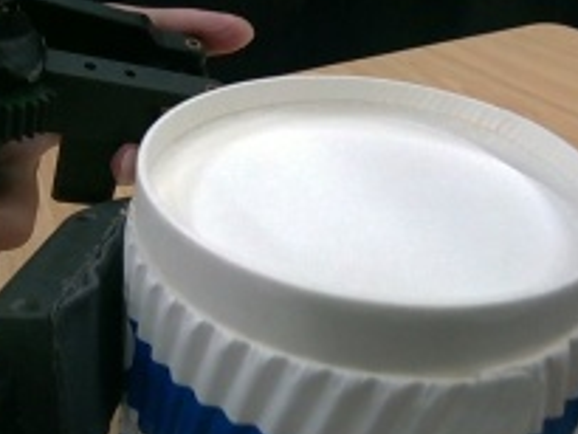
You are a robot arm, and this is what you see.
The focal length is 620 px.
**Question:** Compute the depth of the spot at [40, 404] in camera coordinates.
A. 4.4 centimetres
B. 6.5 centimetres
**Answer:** B

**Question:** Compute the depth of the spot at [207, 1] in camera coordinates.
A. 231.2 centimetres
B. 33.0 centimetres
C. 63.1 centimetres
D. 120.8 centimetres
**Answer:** D

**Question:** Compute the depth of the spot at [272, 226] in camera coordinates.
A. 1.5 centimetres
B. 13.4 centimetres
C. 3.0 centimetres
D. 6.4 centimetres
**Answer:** D

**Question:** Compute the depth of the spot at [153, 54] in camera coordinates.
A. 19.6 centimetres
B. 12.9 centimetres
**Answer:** A

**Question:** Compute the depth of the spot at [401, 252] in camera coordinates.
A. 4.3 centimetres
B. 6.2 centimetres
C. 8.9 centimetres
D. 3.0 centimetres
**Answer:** B

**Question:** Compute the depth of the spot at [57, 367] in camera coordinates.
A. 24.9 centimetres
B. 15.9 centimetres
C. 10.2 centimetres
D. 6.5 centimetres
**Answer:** D

